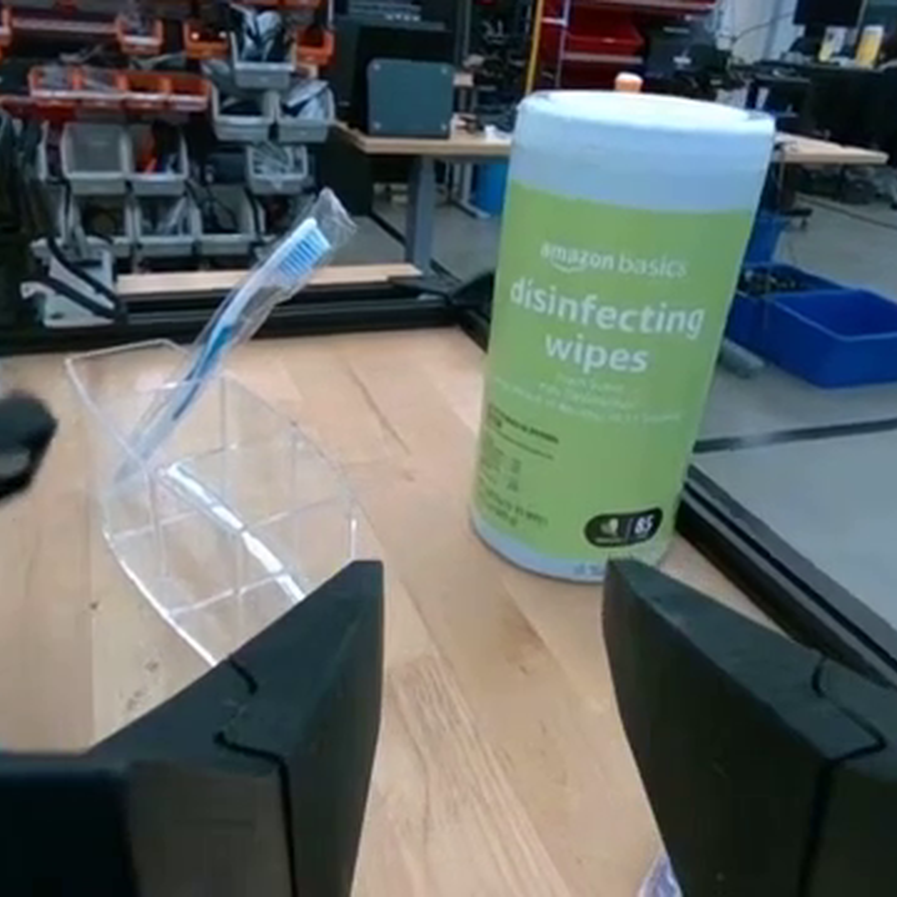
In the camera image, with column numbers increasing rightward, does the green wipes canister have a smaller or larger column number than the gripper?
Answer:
larger
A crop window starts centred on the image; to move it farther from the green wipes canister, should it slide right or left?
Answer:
left
